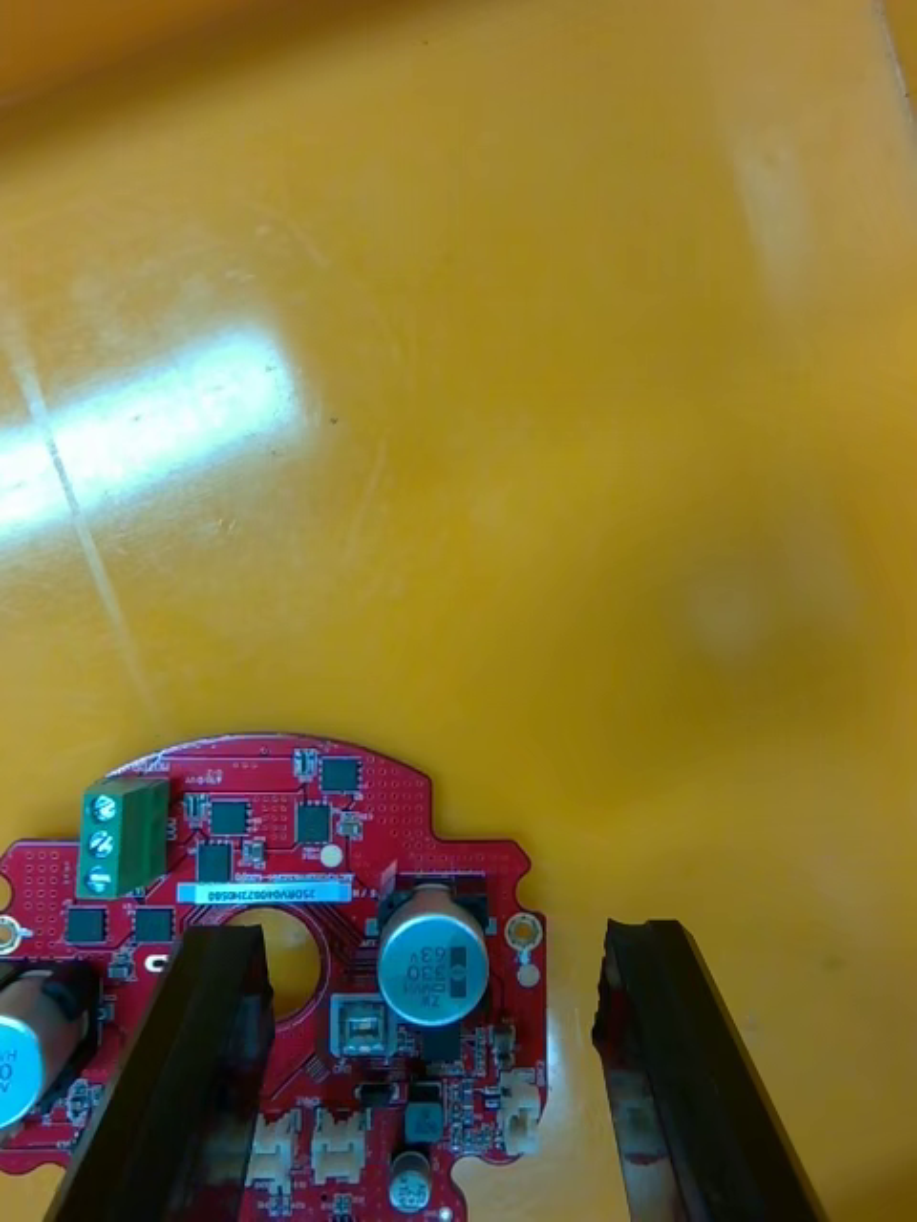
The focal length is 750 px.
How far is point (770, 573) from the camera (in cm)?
12.5
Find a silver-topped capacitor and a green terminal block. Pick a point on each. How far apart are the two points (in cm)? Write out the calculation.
Silver-topped capacitor: at (430, 955), depth ≈ 10.6 cm
Green terminal block: at (125, 837), depth ≈ 11.0 cm
Difference across the image ≈ 4.7 cm
Depth difference = 11.0 − 10.6 = 0.4 cm
Straight-line distance = √(difference across the image² + depth difference²) = √(4.7² + 0.4²) = 4.7 cm
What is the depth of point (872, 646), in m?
0.126
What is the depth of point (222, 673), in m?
0.123
